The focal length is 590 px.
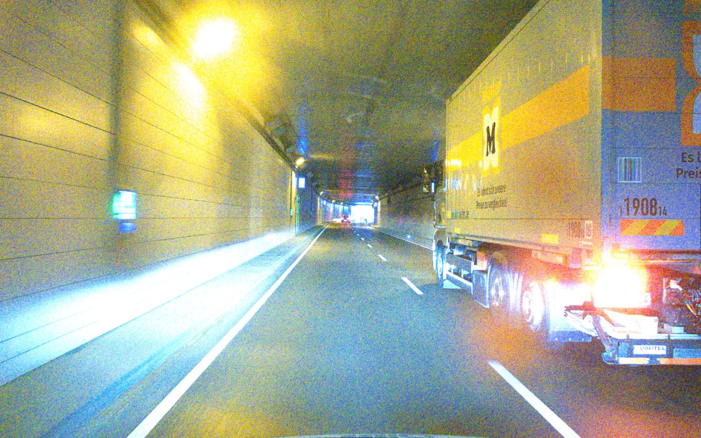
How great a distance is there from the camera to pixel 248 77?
42.8 ft

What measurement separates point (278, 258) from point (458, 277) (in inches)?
318

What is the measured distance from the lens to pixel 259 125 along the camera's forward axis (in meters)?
17.5

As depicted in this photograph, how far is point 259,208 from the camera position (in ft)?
60.9

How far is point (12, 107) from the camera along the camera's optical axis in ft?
14.6

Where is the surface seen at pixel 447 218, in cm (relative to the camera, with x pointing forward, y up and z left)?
(1316, -5, -202)

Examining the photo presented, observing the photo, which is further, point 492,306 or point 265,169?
point 265,169

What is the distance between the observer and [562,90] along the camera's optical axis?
6.14 m

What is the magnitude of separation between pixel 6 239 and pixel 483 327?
6166 mm

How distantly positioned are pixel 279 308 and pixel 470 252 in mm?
3803

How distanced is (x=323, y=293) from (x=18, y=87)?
800 centimetres

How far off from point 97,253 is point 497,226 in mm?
5377

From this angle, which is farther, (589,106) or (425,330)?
(425,330)

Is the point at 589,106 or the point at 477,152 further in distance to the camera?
the point at 477,152

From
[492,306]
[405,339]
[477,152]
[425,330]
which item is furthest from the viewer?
[477,152]

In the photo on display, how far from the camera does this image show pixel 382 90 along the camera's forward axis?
603 inches

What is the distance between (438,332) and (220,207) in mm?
6149

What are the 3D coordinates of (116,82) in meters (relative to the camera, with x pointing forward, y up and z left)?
(6.55, 1.41, 2.67)

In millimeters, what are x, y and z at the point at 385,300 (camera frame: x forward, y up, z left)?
(11125, -1527, -556)

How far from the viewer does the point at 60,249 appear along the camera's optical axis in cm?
527

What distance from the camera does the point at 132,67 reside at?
695 cm

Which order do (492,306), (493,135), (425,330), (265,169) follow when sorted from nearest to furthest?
1. (425,330)
2. (493,135)
3. (492,306)
4. (265,169)

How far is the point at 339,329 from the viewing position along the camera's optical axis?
323 inches
